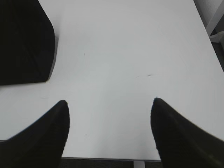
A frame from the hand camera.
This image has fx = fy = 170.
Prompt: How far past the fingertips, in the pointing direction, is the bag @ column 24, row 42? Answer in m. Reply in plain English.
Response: The gripper's remaining advance to be level with the bag @ column 24, row 42 is 0.228 meters.

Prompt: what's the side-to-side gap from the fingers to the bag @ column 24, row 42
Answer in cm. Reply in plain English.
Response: Measured left/right from the fingertips, the bag @ column 24, row 42 sits 15.7 centimeters to the left.

